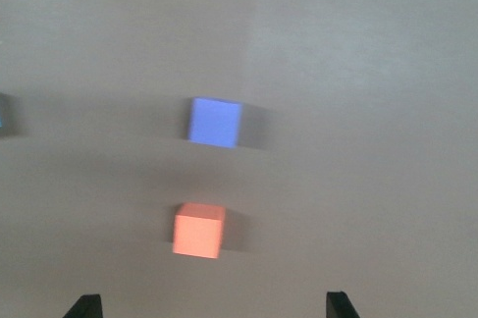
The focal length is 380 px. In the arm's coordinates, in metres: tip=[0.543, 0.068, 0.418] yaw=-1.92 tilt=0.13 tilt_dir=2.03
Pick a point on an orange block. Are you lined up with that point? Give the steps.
Orange block: at (199, 223)
Spot straight below the gripper: (254, 143)
Offset right in the image ≈ -0.077 m
Offset up in the image ≈ -0.106 m
Image right, in the arm's axes = (cos(yaw), sin(yaw)) = (cos(-1.92), sin(-1.92)) = (-0.342, -0.940)
Image up, in the arm's axes = (-sin(yaw), cos(yaw)) = (0.940, -0.342)
Move = offset right · image right + offset up · image up = -0.077 · (-0.342, -0.940) + (-0.106) · (0.940, -0.342) = (-0.073, 0.109) m
Target = tip + move = (0.543, 0.068) + (-0.073, 0.109) = (0.470, 0.177) m
Distance to move = √((-0.073)² + 0.109²) = 0.131 m
Lined up (within 0.02 m)? 0.131 ≥ 0.02, so no
